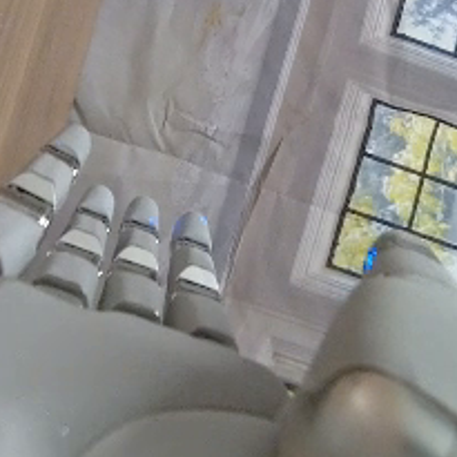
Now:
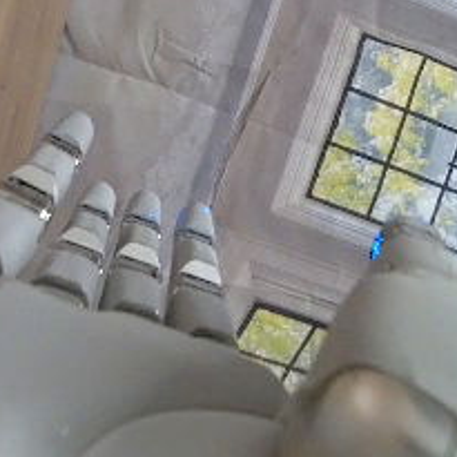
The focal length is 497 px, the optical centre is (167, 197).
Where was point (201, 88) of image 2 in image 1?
[213, 157]
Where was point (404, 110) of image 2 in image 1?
[421, 174]
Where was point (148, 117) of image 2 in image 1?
[159, 188]
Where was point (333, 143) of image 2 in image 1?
[351, 210]
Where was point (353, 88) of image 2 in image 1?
[367, 153]
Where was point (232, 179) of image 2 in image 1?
[248, 250]
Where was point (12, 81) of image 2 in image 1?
[21, 155]
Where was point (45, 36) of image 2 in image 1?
[55, 110]
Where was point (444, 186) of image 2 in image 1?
out of view
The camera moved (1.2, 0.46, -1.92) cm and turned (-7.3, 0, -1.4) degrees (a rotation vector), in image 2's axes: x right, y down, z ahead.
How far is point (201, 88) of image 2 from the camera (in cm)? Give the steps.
Same point in image 1: (213, 157)
Lens distortion: small, but non-square pixels can throw off triangulation
Estimated depth: about 51.2 cm
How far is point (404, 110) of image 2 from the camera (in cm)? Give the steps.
Same point in image 1: (421, 174)
Lens distortion: small, but non-square pixels can throw off triangulation
Estimated depth: about 51.7 cm
